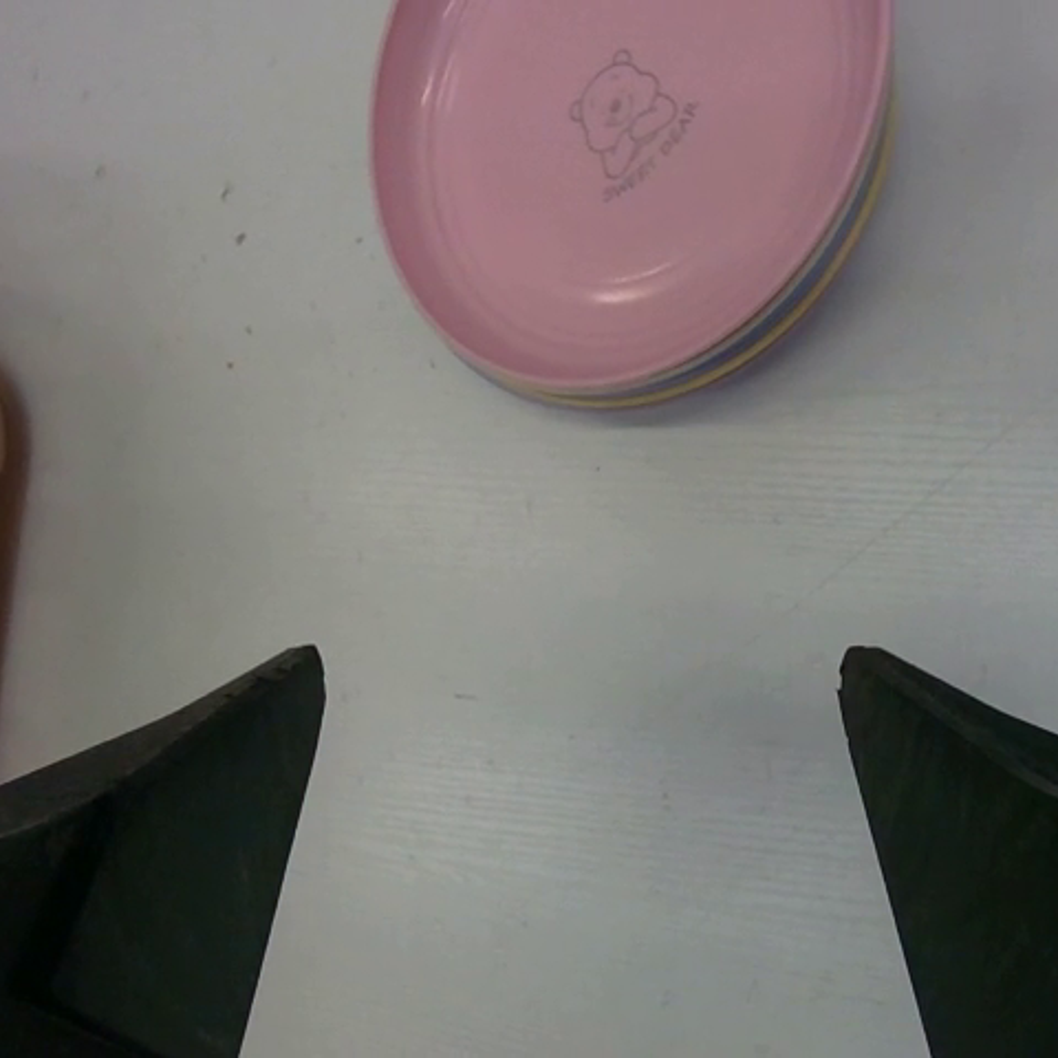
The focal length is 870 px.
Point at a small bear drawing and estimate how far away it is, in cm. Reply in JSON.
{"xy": [624, 109], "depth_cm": 30.3}
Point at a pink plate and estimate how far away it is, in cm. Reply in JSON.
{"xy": [609, 175], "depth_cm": 30.7}
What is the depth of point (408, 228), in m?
0.33
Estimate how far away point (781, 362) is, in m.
0.33
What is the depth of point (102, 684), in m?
0.45
